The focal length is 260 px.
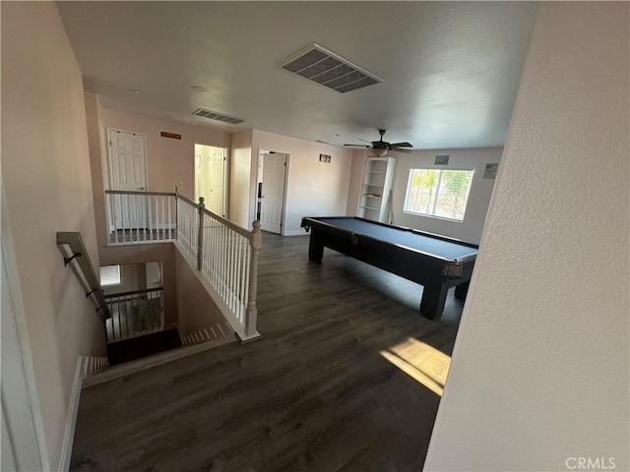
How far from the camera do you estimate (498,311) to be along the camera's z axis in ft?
2.31

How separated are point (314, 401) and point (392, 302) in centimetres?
193

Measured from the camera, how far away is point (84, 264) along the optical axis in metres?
1.93

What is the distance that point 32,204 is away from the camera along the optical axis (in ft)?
3.71

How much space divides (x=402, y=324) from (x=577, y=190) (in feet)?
8.39

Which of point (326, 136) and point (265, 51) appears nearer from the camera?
point (265, 51)

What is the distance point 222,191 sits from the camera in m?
6.55

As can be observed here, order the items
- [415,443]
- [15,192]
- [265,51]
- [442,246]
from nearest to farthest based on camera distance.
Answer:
[15,192] < [415,443] < [265,51] < [442,246]

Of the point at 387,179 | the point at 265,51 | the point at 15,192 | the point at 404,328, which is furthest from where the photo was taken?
the point at 387,179

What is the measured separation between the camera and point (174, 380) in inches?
72.0

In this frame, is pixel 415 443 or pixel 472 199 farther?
pixel 472 199

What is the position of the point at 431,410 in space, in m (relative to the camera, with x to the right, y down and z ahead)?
(0.79, 1.19, 1.79)

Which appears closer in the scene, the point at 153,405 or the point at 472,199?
the point at 153,405

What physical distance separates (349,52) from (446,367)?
2.72m

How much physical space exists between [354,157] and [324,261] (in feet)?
12.7

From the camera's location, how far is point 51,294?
4.33ft

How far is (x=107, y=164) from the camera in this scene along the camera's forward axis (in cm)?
482

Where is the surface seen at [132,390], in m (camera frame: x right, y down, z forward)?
(-1.19, 1.01, 1.72)

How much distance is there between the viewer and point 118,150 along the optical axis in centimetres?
498

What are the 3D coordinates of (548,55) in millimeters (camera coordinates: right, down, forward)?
(528, -408, 596)

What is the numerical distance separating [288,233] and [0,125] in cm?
595

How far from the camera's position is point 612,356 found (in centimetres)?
53

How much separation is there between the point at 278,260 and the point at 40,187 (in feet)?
11.7
